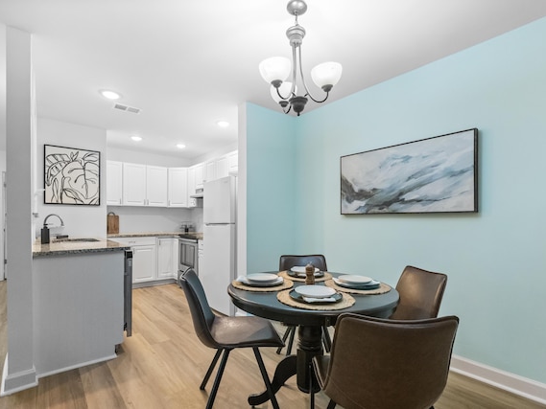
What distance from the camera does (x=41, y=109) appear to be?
11.5 ft

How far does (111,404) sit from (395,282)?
2.27 metres

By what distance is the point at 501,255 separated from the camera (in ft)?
6.62

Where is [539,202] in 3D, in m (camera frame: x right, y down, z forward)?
(1.70, -0.01, 1.86)

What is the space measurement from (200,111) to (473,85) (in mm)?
2722

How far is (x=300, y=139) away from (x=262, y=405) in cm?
271

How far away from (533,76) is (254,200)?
2.47 m

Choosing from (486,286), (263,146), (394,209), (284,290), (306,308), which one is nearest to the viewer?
(306,308)

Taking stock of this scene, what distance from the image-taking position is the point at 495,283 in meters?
2.05

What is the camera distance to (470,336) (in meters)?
2.17

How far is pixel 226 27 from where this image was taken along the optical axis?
2.00m

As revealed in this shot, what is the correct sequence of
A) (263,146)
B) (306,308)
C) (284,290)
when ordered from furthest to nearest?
(263,146) > (284,290) > (306,308)

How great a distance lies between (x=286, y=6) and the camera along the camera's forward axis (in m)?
1.76

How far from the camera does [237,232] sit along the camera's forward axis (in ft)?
11.2

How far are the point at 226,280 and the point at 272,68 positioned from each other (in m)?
2.47

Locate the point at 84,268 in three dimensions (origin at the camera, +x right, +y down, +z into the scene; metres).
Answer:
(-1.47, 0.51, 2.40)

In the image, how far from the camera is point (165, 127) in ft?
13.7

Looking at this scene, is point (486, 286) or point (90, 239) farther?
point (90, 239)

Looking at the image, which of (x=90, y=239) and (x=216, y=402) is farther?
(x=90, y=239)

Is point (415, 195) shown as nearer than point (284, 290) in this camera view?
No

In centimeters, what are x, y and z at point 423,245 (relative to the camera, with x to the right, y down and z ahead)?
(124, 34, 243)

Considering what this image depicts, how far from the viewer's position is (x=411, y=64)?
246 centimetres

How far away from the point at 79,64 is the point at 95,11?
798 mm
